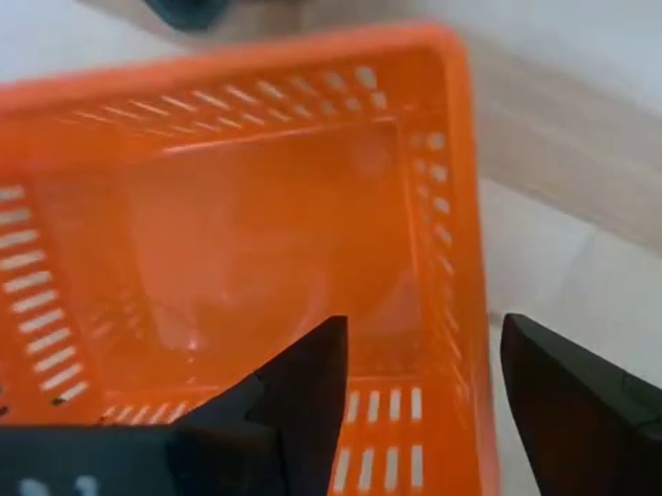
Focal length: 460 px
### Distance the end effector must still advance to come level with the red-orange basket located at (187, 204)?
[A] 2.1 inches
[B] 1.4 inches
[A] 2.1 inches

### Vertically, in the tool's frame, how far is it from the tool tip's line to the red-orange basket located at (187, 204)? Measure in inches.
Up by 0.7 inches

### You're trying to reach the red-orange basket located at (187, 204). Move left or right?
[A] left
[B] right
[A] left

